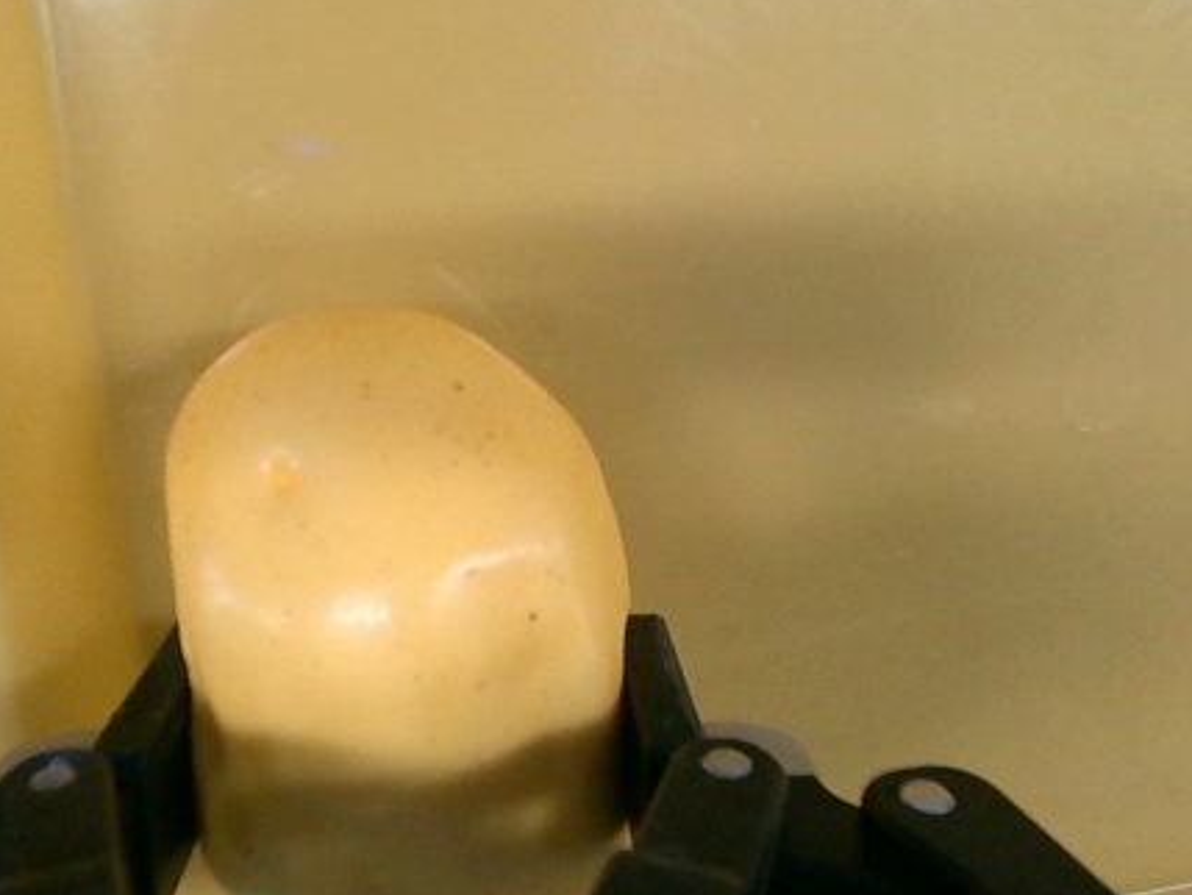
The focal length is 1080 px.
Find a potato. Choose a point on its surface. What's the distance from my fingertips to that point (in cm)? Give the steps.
Where the fingertips would meet: pixel (421, 716), depth ≈ 16.4 cm
Potato: pixel (404, 573), depth ≈ 12.6 cm
Forward = object depth - fingertip depth = 12.6 - 16.4 = -3.8 cm
Right of the fingertips ≈ 0.0 cm
Down from the fingertips ≈ -3.1 cm
Total distance = √(forward² + right² + down²) = √((-3.8)² + 0.0² + (-3.1)²) = 4.9 cm
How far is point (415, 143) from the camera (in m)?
0.17
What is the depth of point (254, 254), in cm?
16.9
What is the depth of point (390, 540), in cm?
12.7
